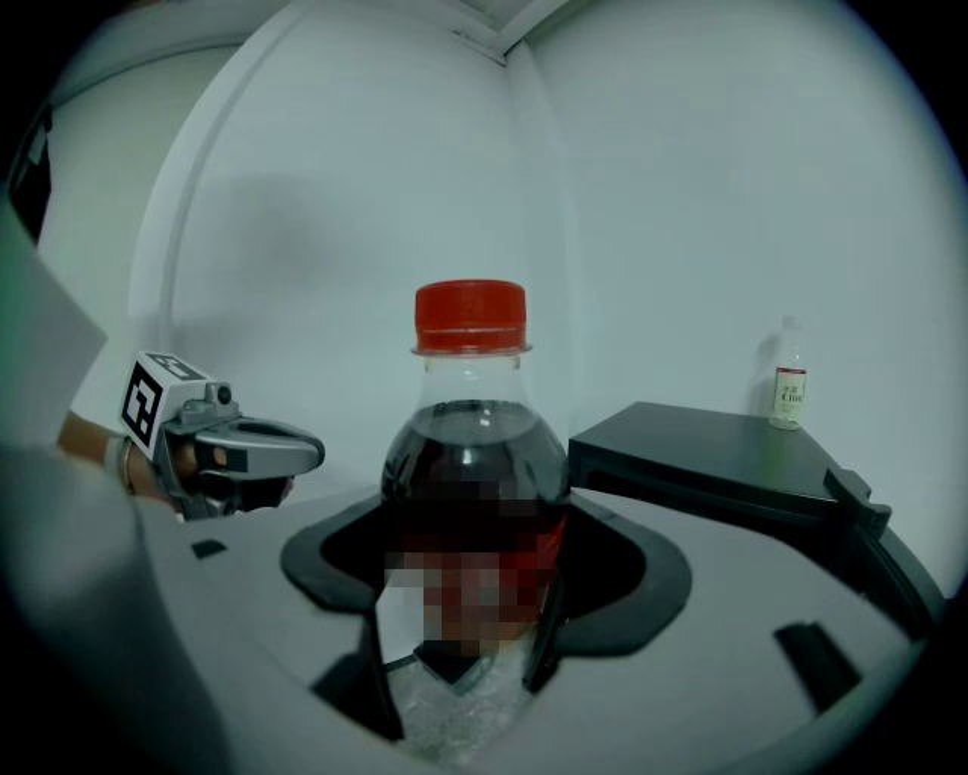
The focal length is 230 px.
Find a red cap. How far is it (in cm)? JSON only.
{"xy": [462, 315], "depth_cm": 5.7}
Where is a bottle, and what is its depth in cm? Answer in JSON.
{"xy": [475, 473], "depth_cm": 5.3}
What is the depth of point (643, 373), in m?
0.512
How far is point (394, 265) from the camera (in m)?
0.457
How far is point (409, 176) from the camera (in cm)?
44.0
